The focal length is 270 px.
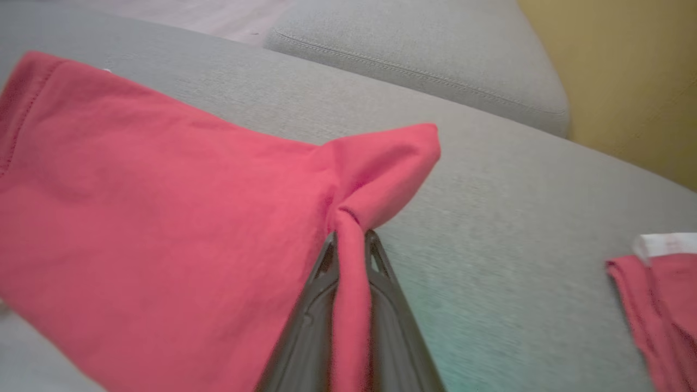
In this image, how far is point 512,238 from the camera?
0.189 meters

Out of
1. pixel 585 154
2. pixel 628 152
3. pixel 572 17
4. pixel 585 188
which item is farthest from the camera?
pixel 572 17

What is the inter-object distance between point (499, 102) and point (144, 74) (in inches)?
18.63

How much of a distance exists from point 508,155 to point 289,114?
0.688 ft

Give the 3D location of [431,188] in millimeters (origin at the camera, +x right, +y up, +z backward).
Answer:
(63, 23, -204)

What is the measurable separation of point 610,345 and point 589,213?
0.124m

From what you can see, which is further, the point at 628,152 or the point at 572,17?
the point at 572,17

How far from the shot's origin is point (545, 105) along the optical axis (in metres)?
0.452

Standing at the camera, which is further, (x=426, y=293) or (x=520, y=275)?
(x=520, y=275)

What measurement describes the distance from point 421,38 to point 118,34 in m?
0.445

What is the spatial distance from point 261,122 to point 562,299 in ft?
0.806

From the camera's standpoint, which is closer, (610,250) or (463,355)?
(463,355)

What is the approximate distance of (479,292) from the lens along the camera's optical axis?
0.517 ft

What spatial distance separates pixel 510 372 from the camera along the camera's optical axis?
135 millimetres

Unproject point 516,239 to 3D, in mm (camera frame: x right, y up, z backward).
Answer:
(119, -15, -190)

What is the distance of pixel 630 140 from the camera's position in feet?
1.200

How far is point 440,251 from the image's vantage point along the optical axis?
0.169 m

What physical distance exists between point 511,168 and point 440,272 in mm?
150

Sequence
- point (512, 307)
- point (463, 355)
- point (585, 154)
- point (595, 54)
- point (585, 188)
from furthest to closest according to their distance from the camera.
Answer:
point (595, 54), point (585, 154), point (585, 188), point (512, 307), point (463, 355)

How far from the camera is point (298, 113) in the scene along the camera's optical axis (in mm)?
231

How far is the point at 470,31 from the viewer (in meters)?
0.562

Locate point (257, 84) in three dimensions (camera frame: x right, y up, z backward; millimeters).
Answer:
(-87, 126, -253)

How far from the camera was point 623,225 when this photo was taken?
229 mm
